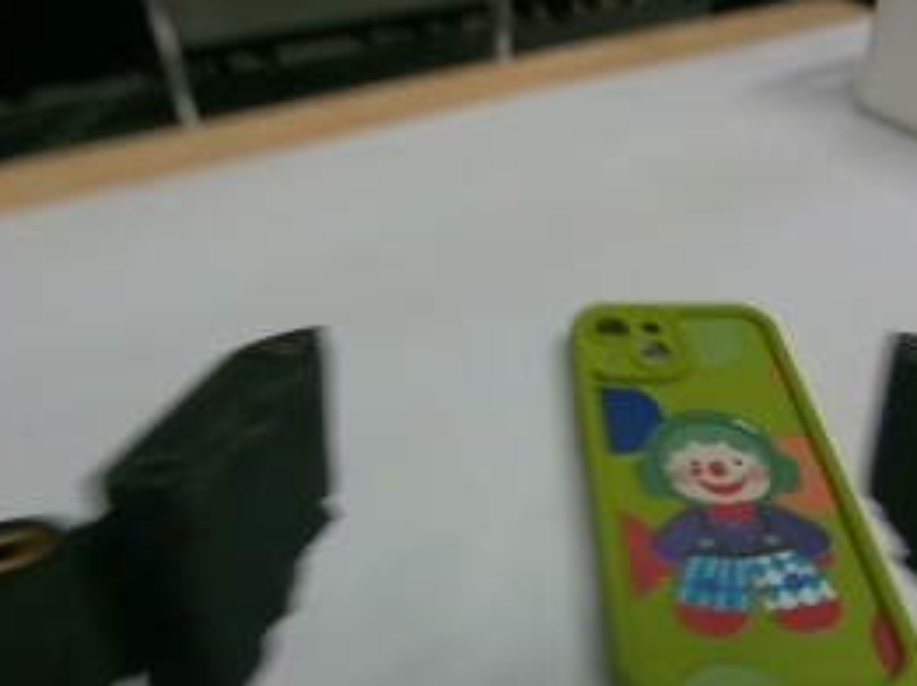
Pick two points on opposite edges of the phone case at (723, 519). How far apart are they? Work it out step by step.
Physical size ≈ 7.4 cm
Edge pixels: (597, 536), (851, 502)
Size in pixels = sqrt((851 - 597)^2 + (536 - 502)^2) = 256 px
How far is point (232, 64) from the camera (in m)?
2.016
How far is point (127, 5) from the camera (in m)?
1.800
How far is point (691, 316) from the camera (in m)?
0.280
